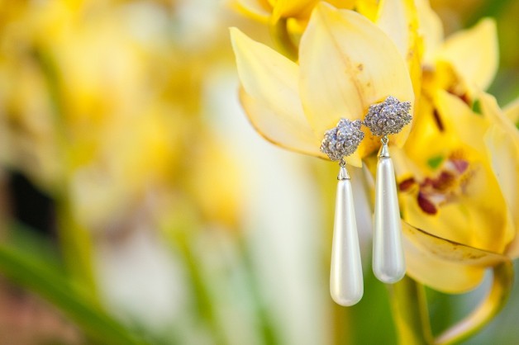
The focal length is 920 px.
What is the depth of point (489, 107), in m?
0.234
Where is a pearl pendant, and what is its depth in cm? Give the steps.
Location: (388, 224)
Edge pixels: (384, 144), (389, 282)
Span in the image = √((389 − 384)² + (282 − 144)²) = 138 px
Physical span ≈ 3.4 cm
Depth = focal length × physical span / span in the image = 920 × 3.4 / 138 = 22.7 cm
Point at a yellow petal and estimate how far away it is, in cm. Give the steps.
Location: (272, 96)
Edge pixels: (234, 28), (310, 153)
Span in the image = √((310 − 234)² + (153 − 28)²) = 146 px
Physical span ≈ 3.8 cm
Depth = focal length × physical span / span in the image = 920 × 3.8 / 146 = 23.9 cm
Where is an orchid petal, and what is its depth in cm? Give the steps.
Location: (349, 70)
Edge pixels: (322, 2), (377, 146)
Span in the image = √((377 − 322)² + (146 − 2)²) = 154 px
Physical span ≈ 3.8 cm
Depth = focal length × physical span / span in the image = 920 × 3.8 / 154 = 22.7 cm
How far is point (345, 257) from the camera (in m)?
0.223
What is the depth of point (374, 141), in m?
0.231
